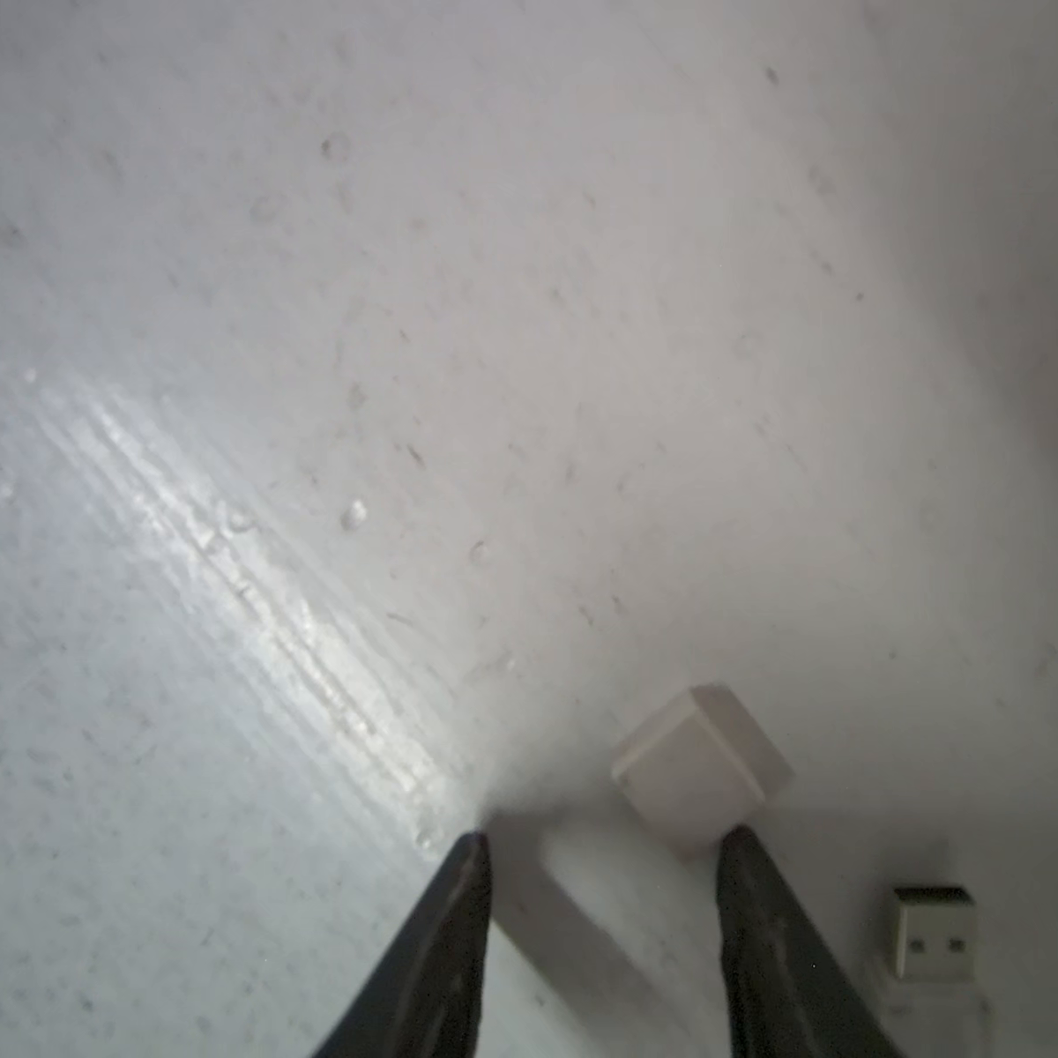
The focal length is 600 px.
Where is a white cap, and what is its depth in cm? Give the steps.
Location: (698, 771)
Edge pixels: (636, 814), (756, 723)
Size in the image = √((756 − 636)² + (814 − 723)²) = 151 px
True size ≈ 2.3 cm
Distance = focal length × true size / size in the image = 600 × 2.3 / 151 = 9.1 cm
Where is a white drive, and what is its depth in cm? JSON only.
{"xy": [934, 928], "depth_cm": 9.3}
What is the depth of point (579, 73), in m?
0.08
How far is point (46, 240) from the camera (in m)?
0.08
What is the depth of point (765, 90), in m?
0.08
